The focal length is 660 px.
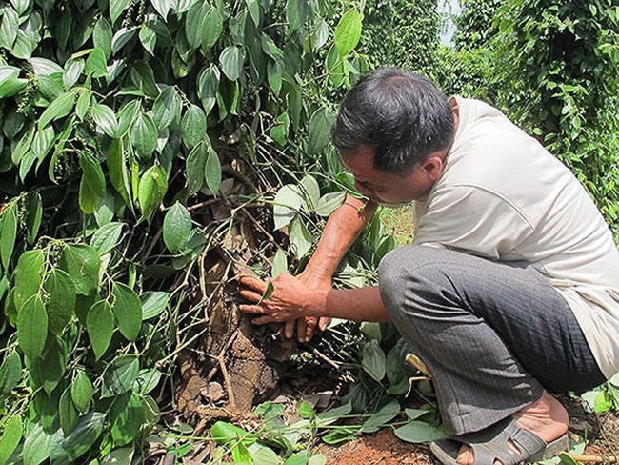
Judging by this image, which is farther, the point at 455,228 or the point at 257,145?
the point at 257,145

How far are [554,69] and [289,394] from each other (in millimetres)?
2200

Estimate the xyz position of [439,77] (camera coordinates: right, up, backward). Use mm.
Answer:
(1516, 1805, -7676)

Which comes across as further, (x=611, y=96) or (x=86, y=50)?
(x=611, y=96)

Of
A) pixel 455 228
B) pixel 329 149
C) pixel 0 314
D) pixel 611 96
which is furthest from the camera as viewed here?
pixel 611 96

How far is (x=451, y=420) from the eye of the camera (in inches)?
44.3

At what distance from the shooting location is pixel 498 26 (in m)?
3.38

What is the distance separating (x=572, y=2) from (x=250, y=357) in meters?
2.34

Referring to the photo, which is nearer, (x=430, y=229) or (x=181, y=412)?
(x=430, y=229)

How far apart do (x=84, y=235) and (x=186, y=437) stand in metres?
0.42

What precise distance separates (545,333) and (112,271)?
76 cm

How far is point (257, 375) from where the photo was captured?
1.35m

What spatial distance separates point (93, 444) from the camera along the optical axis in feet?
3.77

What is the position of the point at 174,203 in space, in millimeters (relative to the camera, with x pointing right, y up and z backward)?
(-257, 55, -1257)

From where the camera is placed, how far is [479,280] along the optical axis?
1059mm

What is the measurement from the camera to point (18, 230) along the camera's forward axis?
1.22 meters

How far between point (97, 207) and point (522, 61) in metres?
2.53

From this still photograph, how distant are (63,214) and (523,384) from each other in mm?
905

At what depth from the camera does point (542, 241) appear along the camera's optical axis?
1.10 meters

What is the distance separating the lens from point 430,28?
7.80m

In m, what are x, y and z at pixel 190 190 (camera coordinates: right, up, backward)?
(-0.22, 0.08, -1.21)

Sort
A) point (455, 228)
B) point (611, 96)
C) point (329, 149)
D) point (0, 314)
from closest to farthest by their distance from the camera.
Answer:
point (455, 228)
point (0, 314)
point (329, 149)
point (611, 96)

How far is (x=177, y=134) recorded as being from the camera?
1229 mm
